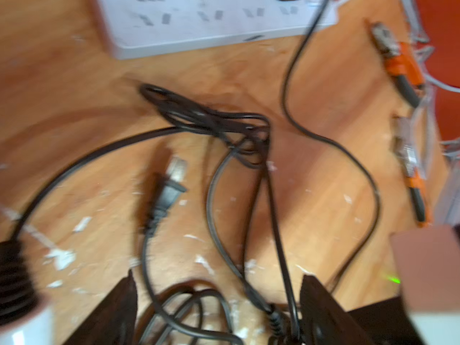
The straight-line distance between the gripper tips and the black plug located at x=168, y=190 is 8 cm.
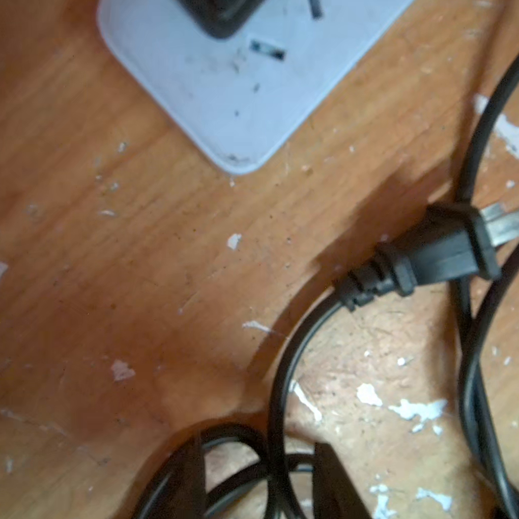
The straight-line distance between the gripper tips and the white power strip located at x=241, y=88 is 10 cm.
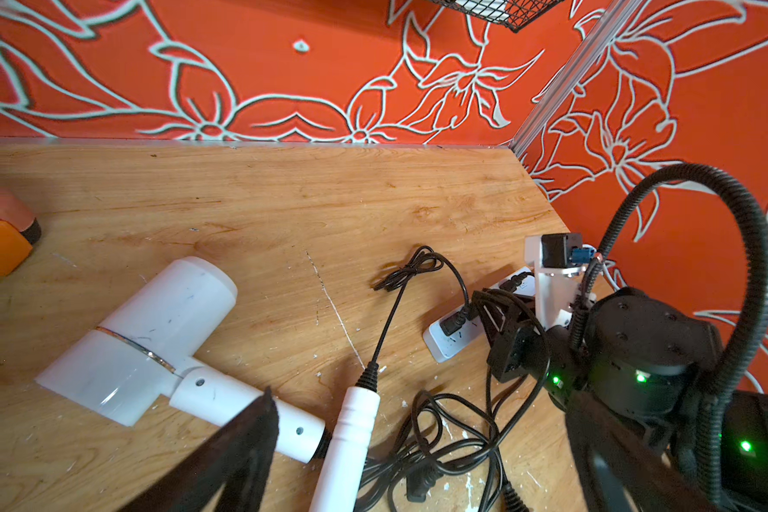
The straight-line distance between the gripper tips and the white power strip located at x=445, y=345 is 28 cm.
